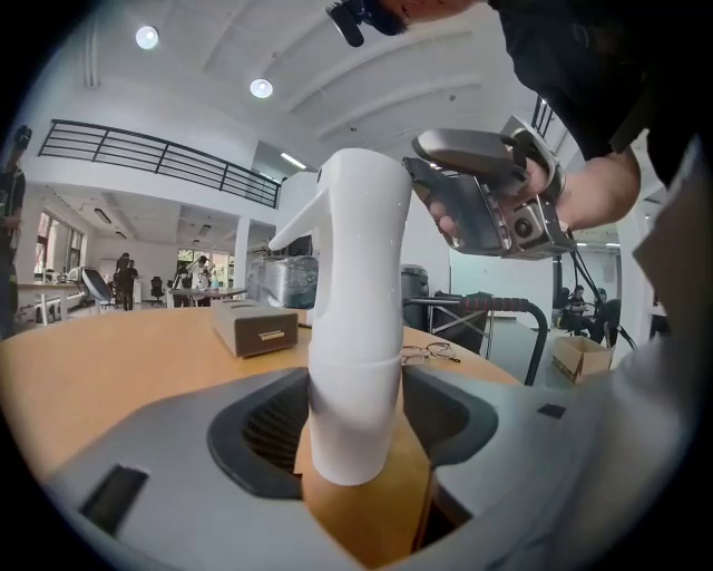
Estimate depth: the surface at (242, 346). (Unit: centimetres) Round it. approx. 27 cm
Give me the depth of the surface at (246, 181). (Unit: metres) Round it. approx. 4.00 m
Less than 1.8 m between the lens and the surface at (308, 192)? no
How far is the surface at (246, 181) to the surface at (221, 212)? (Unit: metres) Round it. approx. 1.34 m
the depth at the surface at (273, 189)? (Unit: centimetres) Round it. approx. 473 cm
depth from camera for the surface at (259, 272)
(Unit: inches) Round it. approx. 58 in
